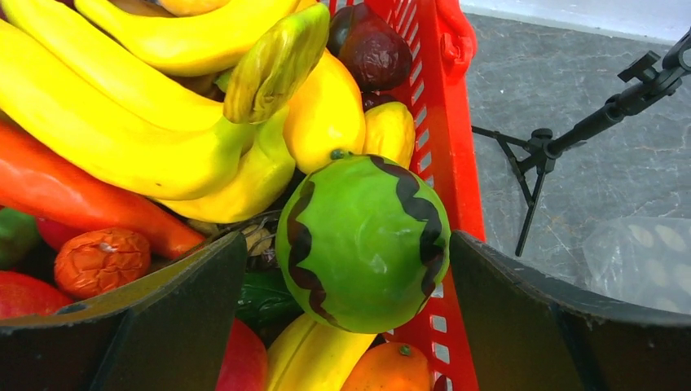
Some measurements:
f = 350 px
**I want to know the distance between the gripper fingertips and the red round toy fruit @ (x=29, y=296). Tell me briefly.**
roughly 12.6 centimeters

